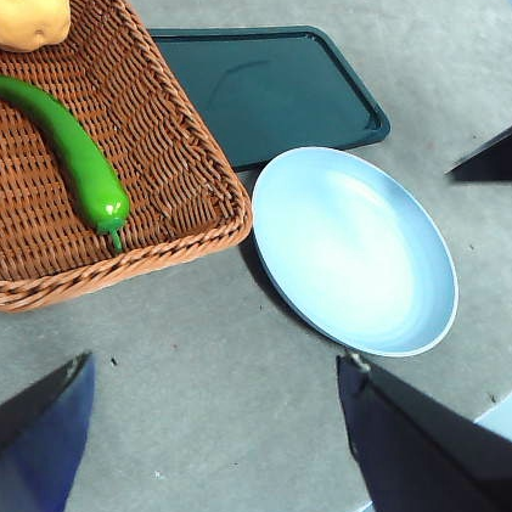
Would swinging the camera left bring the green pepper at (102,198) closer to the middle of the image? yes
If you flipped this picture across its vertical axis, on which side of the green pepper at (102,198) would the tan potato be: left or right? right
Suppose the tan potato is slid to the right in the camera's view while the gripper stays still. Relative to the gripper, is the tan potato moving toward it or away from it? toward it
